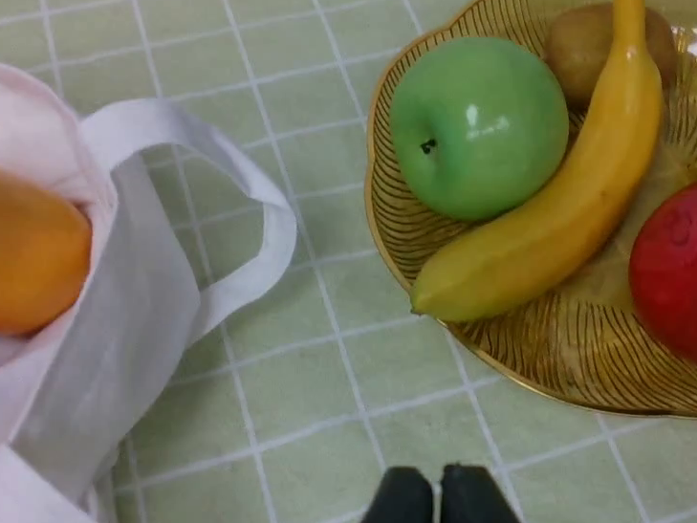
Operator: Laying a cloth over one half of the frame, left or right, which half leaves the part of the plate near (665, 403) covered?
[A] right [B] left
Robot: [A]
Operator: Would the green apple appear on the left or right if this photo were shown unmirrored?
[A] right [B] left
Robot: [A]
